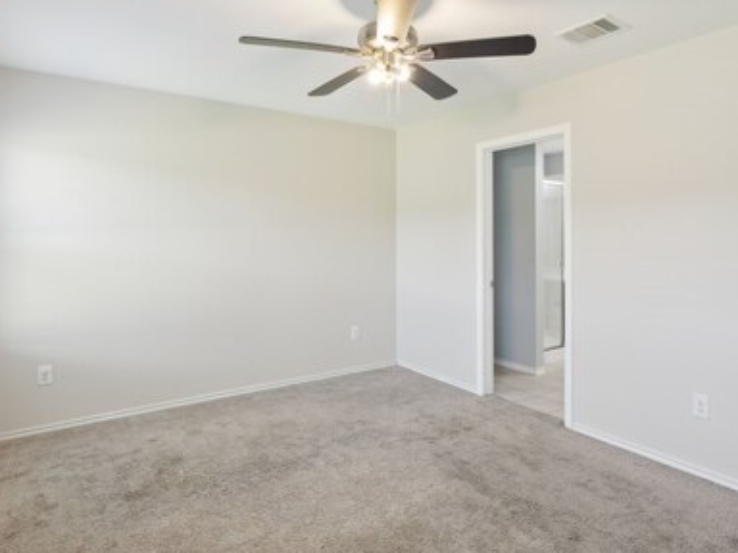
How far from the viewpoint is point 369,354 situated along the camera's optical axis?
5030 millimetres

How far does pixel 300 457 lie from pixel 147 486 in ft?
2.67

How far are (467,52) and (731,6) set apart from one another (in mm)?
1375

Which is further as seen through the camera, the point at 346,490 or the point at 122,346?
the point at 122,346

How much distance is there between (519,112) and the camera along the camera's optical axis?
366cm

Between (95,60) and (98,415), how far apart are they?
2422mm

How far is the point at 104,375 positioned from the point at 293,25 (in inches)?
110

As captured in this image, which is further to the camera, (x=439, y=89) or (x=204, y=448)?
(x=204, y=448)

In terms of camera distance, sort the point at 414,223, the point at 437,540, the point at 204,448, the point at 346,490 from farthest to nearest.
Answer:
the point at 414,223 → the point at 204,448 → the point at 346,490 → the point at 437,540

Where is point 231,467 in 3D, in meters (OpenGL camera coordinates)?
(-0.76, -1.07, -3.03)

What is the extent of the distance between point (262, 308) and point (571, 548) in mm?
2989

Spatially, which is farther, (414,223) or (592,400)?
(414,223)

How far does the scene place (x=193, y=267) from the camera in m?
4.09

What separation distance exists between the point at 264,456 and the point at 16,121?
269cm

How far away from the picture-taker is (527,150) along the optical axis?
15.1ft

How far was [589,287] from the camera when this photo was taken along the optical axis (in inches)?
129

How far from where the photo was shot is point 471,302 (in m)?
4.24

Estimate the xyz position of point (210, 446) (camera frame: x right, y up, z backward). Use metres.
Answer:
(-0.97, -1.04, -3.33)

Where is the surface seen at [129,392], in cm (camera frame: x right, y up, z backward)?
(-174, -83, -393)

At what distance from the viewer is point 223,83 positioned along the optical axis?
11.7ft

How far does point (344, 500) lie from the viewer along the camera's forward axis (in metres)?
2.64

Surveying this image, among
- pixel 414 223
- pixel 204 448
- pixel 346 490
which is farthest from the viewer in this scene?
pixel 414 223

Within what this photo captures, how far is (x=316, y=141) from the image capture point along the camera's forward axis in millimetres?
4562
